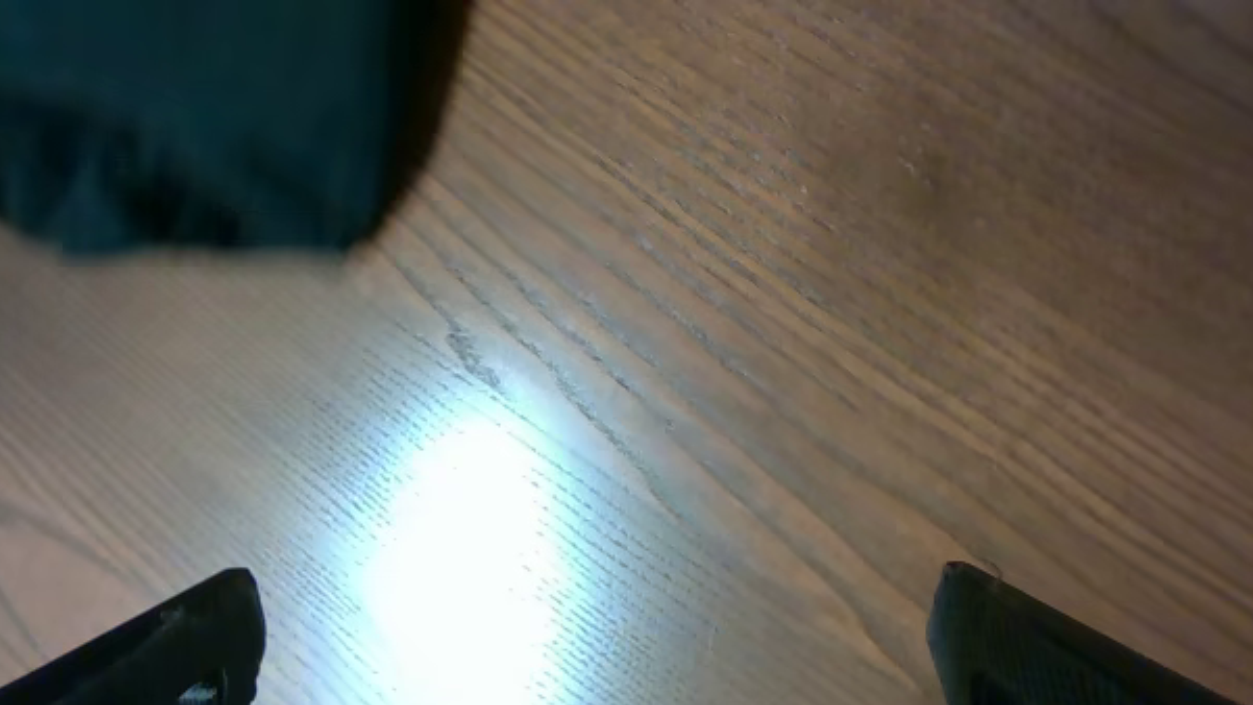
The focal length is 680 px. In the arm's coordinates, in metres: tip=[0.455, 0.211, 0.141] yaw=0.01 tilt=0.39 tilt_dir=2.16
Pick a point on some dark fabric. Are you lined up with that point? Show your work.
Dark fabric: at (153, 122)
Going straight down, the gripper lands at: (684, 429)
Gap right in the image ≈ -0.217 m
Gap up in the image ≈ 0.117 m
Image right, in the arm's axes = (cos(yaw), sin(yaw)) = (cos(0.01), sin(0.01)) = (1.000, 0.010)
Image up, in the arm's axes = (-sin(yaw), cos(yaw)) = (-0.010, 1.000)
Move = gap right × image right + gap up × image up = -0.217 × (1.000, 0.010) + 0.117 × (-0.010, 1.000) = (-0.218, 0.115) m
New position = tip + move = (0.455, 0.211) + (-0.218, 0.115) = (0.237, 0.326) m
Distance to move = √((-0.218)² + 0.115²) = 0.246 m
Lined up (within 0.02 m)? 0.246 ≥ 0.02, so no
